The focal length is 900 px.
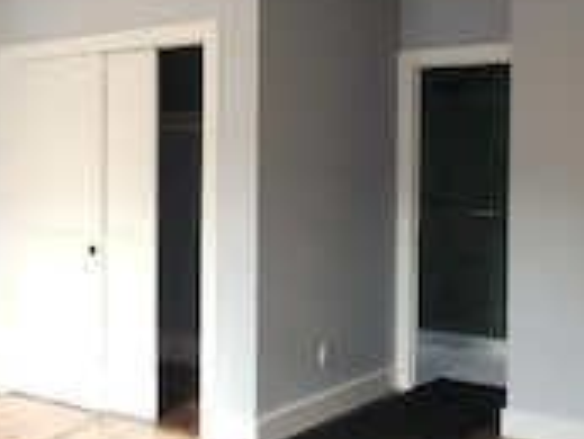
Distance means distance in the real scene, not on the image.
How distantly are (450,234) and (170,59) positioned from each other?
7.30 feet

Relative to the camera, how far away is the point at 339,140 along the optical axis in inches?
198

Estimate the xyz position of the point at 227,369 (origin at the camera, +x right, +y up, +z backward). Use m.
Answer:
(-0.34, -0.74, -4.49)

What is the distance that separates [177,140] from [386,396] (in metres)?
2.23

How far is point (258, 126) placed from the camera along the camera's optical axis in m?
4.37

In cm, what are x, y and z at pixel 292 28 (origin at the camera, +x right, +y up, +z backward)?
(-2, 97, -458)

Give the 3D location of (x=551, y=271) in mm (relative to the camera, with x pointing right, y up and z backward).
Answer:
(1242, -247, -4631)

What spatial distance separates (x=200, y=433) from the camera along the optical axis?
458cm

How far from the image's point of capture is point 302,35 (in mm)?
4669

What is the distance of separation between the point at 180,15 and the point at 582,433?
9.31 feet

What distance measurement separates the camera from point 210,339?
4540mm

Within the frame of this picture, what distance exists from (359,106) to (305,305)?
4.00 feet

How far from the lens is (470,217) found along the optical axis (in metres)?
6.21

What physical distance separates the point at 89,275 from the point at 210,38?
1.51 m

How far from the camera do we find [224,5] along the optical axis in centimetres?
440

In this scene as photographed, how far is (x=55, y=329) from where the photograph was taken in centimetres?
511

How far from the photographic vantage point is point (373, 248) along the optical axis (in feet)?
17.7

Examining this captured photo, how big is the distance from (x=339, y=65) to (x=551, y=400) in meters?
2.04
